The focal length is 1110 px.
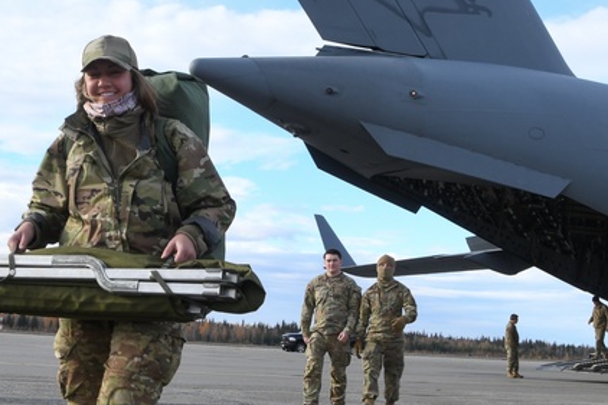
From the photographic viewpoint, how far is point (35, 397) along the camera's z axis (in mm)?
10135

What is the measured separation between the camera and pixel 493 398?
540 inches

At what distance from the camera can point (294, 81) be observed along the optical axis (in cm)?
1301

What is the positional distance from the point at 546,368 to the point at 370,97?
1126 centimetres

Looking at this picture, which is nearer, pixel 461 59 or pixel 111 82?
pixel 111 82

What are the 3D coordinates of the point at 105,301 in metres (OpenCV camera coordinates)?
(-0.59, 0.29, 3.31)

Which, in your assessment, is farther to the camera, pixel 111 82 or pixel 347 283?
pixel 347 283

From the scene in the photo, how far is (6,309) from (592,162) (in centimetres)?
1224

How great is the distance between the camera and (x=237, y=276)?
3.33 meters

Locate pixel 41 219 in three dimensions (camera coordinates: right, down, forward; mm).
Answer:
(-913, 59, 3862)

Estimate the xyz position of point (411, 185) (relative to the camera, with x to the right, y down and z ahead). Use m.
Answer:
(1.50, -0.25, 15.61)

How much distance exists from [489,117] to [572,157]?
139 cm

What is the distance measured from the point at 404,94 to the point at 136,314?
10.5 metres

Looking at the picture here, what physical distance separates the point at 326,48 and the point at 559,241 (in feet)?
19.4

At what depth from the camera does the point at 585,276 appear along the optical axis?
1813cm

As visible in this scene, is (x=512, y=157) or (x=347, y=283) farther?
(x=512, y=157)

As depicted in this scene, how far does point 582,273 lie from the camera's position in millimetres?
18111

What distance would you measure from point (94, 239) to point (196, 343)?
35.5m

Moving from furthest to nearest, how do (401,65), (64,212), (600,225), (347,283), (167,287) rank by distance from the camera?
1. (600,225)
2. (401,65)
3. (347,283)
4. (64,212)
5. (167,287)

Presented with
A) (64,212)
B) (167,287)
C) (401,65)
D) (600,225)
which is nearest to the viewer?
(167,287)

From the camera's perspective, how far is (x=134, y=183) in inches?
147

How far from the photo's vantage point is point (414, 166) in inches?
556

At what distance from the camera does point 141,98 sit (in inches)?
149
